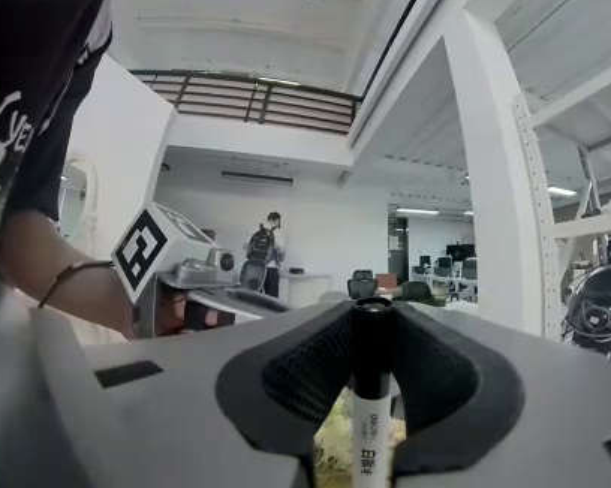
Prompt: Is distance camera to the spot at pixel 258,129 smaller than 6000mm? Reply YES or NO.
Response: YES

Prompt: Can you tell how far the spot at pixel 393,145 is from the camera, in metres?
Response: About 2.627m.

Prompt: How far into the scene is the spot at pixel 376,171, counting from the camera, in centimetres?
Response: About 330.7cm.

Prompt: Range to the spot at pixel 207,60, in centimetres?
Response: Estimated at 529.3cm.

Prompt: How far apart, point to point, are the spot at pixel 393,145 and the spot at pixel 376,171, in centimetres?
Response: About 69.7cm apart.

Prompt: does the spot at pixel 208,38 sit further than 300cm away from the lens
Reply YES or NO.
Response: YES

